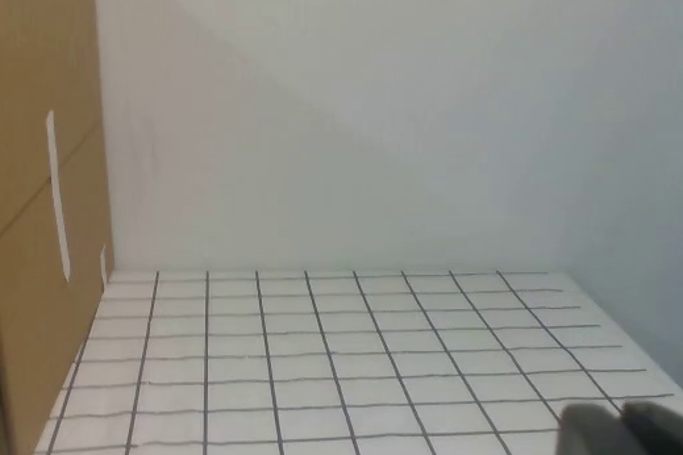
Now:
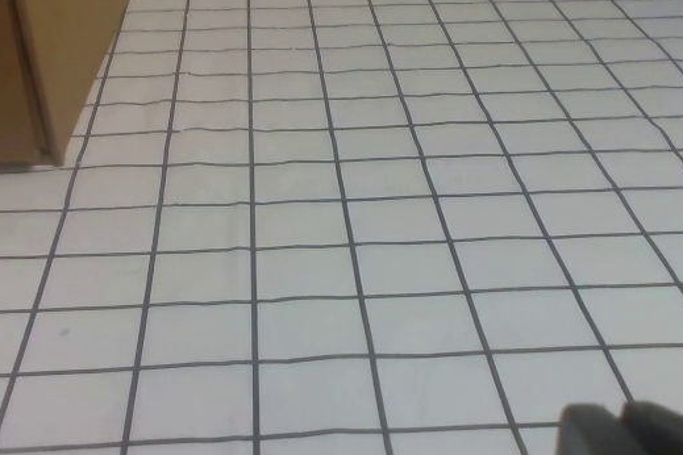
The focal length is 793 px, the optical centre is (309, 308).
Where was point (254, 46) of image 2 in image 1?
[211, 354]
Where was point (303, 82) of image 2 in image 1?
[255, 391]
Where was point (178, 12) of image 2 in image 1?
[142, 319]
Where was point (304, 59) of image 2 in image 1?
[256, 368]
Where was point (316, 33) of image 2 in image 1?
[267, 341]
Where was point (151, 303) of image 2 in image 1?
out of view
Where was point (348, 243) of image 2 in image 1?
out of view
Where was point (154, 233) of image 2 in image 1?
out of view
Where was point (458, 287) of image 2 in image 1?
out of view
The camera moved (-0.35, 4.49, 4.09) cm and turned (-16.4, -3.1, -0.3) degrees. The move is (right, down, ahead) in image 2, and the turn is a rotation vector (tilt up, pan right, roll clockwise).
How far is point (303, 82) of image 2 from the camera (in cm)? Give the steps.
Same point in image 1: (255, 391)
Lens distortion: small
With the camera's turn undone = (255, 391) rotated by (16.4, 3.1, 0.3) degrees = (298, 162)
Parallax in y = 162 − 82 = 80 px
Pixels from centre = 162 − 308 = -146 px
Depth = (focal length × move down − pixels from centre × move ahead) ÷ parallax = (793 × 4.49 − (-146) × 4.09) ÷ 80 = (3560.57 − (-597.14)) ÷ 80 = 4157.71 ÷ 80 = 52.0 cm
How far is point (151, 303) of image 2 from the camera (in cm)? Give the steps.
Same point in image 1: out of view, so can't triangulate
Depth ≈ 35.1 cm
